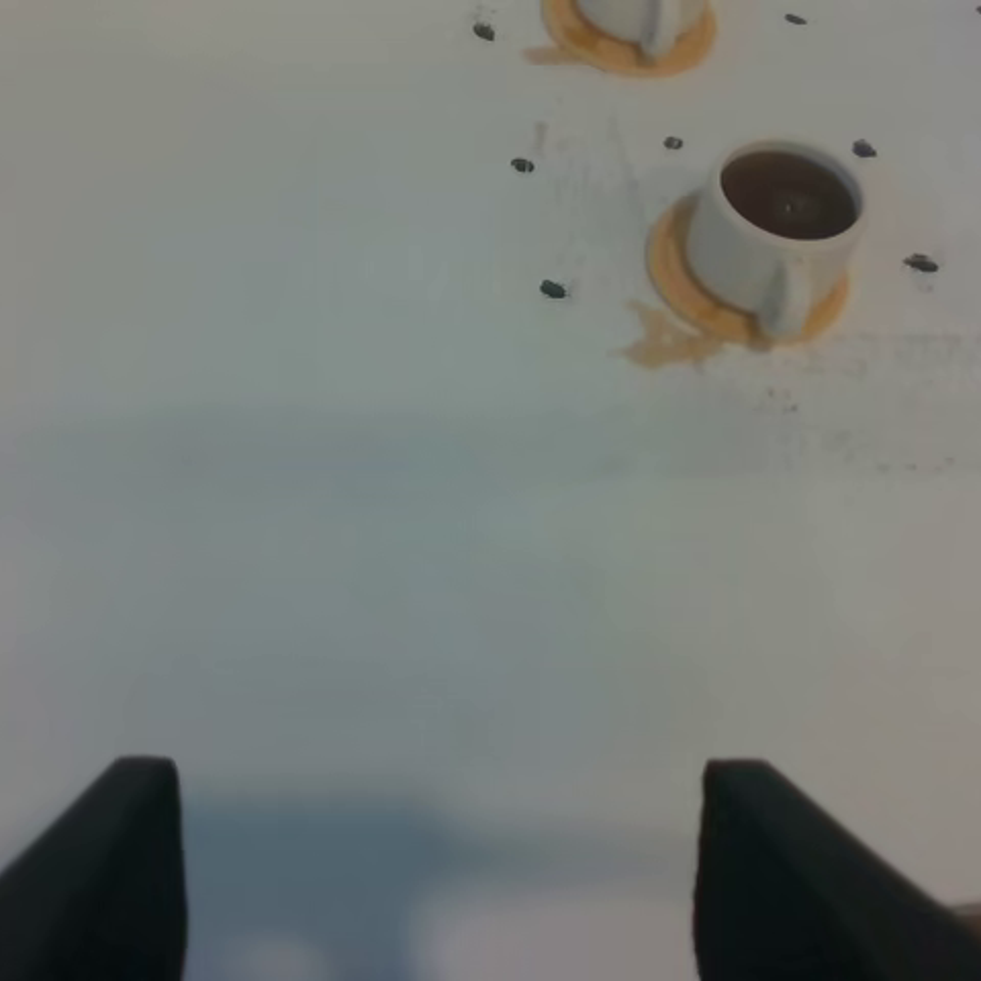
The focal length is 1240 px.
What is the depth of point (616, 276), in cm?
45.5
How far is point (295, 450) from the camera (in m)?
0.401
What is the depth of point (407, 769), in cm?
34.6
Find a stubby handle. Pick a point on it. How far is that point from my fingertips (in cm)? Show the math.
Where the fingertips would meet: pixel (453, 800), depth ≈ 12.4 cm
Stubby handle: pixel (787, 305), depth ≈ 42.0 cm
Forward = object depth - fingertip depth = 42.0 - 12.4 = 29.6 cm
Right of the fingertips ≈ 12.1 cm
Down from the fingertips ≈ -9.5 cm
Total distance = √(forward² + right² + down²) = √(29.6² + 12.1² + (-9.5)²) = 33.4 cm
